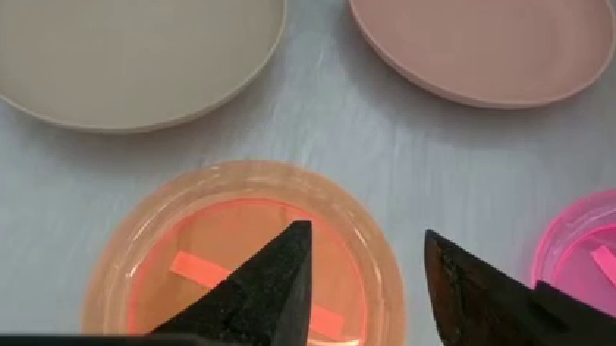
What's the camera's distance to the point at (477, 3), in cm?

It's 35.2 centimeters away.

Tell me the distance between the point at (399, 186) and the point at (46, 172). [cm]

Just about 20.3 centimeters.

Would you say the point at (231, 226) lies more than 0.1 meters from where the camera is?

Yes

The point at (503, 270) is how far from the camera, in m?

Close to 0.259 meters.

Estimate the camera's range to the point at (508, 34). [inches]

About 13.3 inches from the camera.

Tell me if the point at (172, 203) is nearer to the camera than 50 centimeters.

Yes

